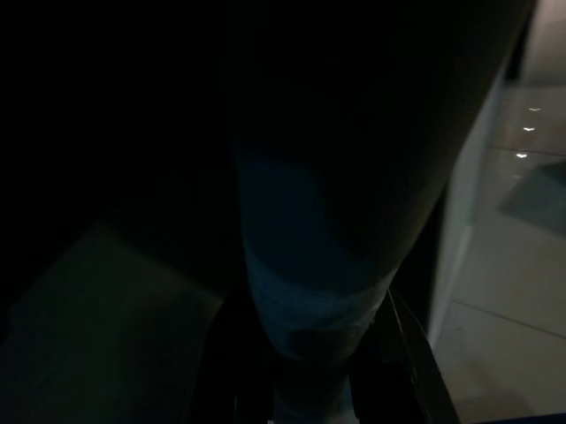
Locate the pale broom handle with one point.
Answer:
(309,291)

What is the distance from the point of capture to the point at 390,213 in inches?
2.15

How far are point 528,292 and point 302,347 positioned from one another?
36.89 inches

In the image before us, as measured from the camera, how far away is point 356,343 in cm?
7.2

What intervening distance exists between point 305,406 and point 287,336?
2.9 centimetres

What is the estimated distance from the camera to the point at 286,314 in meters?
0.061

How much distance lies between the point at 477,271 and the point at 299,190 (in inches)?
36.76

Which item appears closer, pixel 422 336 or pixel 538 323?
pixel 422 336

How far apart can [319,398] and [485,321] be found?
86.5 cm

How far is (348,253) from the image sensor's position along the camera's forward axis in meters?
0.060

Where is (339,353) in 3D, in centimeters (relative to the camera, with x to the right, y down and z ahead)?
(1.1, 2.8, 7.1)

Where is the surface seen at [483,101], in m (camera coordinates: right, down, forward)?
(0.028, -0.016, 0.051)

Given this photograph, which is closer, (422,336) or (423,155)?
(423,155)

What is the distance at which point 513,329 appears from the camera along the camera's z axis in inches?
30.71

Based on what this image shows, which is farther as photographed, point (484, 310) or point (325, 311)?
point (484, 310)

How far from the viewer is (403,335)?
2.83 inches

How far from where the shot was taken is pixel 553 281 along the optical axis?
81.1 centimetres

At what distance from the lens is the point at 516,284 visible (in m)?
0.823
